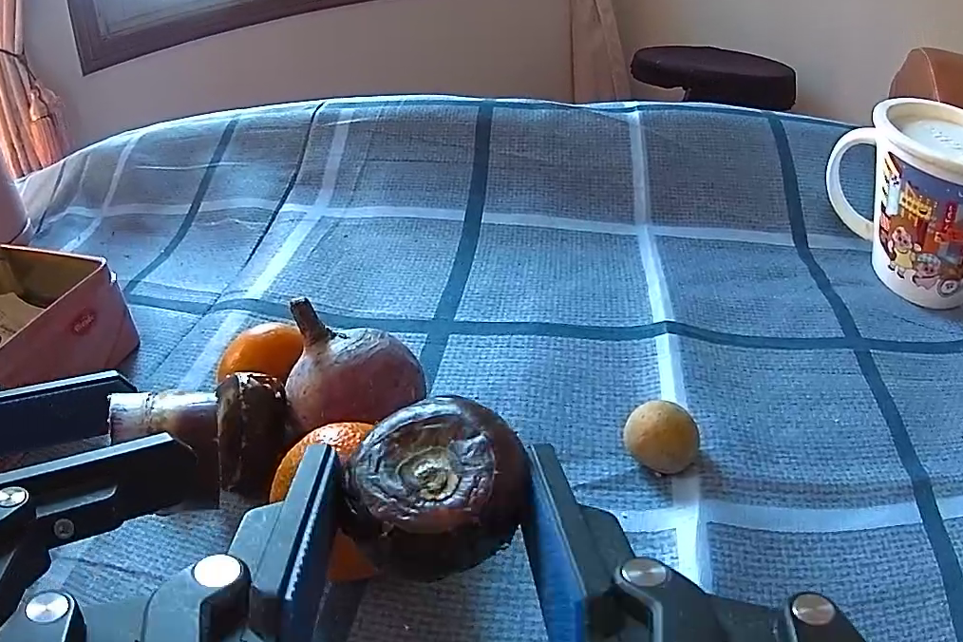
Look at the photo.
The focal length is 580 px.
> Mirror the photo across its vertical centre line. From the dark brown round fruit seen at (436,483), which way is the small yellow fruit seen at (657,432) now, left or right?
left
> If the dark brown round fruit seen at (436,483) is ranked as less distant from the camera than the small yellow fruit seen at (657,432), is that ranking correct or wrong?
correct
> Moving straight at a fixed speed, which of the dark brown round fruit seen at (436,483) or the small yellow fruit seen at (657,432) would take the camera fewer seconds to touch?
the dark brown round fruit
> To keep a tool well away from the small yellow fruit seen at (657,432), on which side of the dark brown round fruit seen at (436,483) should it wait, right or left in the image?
left
